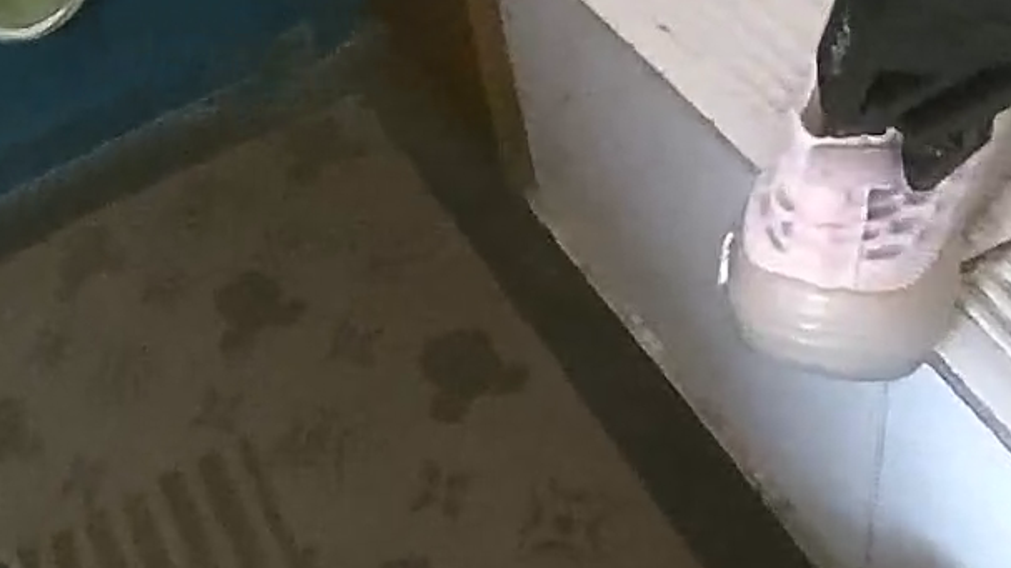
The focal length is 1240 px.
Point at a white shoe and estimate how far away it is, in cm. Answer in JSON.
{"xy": [843, 265], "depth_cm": 31.2}
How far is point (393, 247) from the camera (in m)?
0.640
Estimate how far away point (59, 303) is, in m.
0.643
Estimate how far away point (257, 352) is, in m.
0.605
